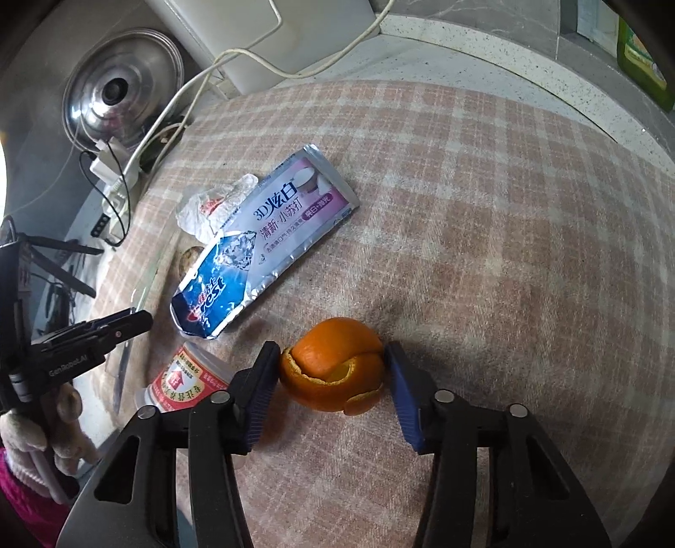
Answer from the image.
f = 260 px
Estimate the distance that separates the surface at x=200, y=233 and the curled orange peel at pixel x=333, y=364. Not visible? Then just say 'NOT_FOUND'.
Answer:
They're about 17.2 centimeters apart.
Say which is more distant from the camera: the surface at x=333, y=445 or the surface at x=396, y=171.
Answer:
The surface at x=396, y=171, it's more distant.
